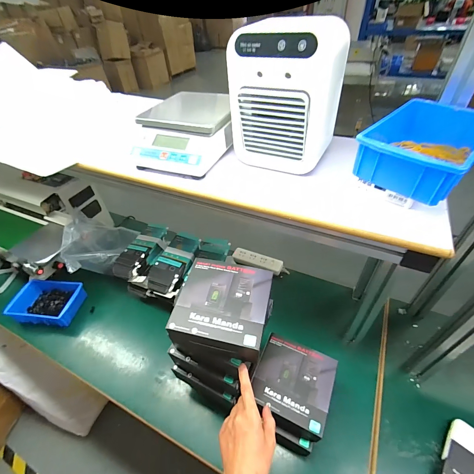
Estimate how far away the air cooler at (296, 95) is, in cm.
44.6
